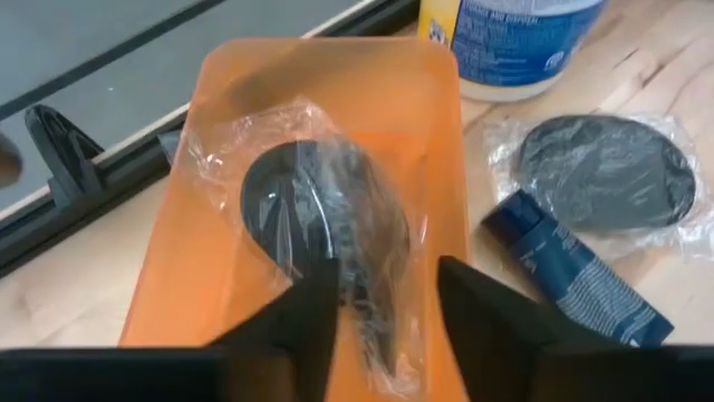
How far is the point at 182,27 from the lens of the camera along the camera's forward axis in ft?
5.109

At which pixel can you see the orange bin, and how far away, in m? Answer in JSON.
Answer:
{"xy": [213, 134], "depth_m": 0.182}

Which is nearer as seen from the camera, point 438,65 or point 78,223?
point 438,65

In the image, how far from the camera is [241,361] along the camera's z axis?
0.038 meters

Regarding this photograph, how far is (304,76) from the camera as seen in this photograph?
0.196 meters

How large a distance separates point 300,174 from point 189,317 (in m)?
0.085

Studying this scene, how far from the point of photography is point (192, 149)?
167 millimetres

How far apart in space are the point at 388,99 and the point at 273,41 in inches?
2.71

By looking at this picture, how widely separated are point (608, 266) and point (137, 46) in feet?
6.106

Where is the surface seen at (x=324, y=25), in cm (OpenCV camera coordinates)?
(-2.6, -13.3, 26.6)

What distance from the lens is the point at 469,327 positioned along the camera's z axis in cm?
8.4

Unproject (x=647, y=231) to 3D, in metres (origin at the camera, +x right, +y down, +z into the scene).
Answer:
(0.163, 0.015, 0.203)

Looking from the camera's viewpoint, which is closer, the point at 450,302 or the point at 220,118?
the point at 450,302

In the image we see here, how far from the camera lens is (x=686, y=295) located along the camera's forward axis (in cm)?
18.8

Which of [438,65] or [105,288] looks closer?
[438,65]

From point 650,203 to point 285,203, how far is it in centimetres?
20.3

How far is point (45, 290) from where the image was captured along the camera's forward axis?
8.21 inches

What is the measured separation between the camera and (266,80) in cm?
19.7
